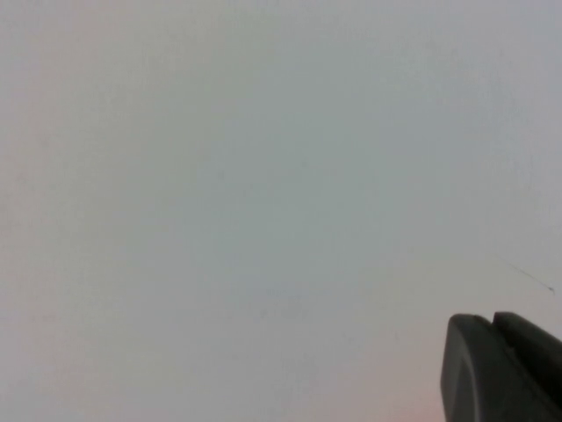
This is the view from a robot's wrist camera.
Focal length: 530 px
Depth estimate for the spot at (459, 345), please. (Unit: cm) 10.1
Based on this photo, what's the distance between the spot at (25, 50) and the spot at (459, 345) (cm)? 48.1
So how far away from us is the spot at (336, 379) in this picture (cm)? 59.0
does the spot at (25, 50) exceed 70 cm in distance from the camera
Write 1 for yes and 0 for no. 0
